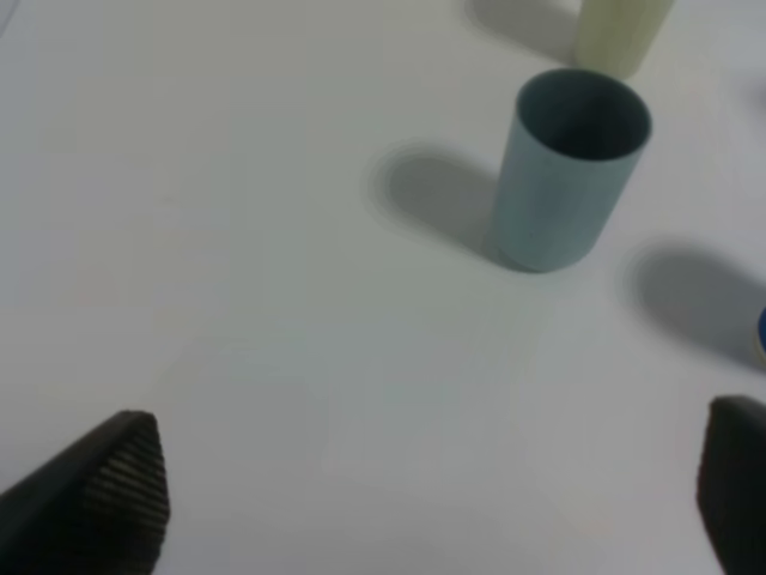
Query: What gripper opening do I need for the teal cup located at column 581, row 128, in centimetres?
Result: 6.2 cm
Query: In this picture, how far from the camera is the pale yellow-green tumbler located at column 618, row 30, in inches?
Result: 19.8 in
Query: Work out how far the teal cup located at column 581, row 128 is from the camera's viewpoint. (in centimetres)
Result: 40.4 cm
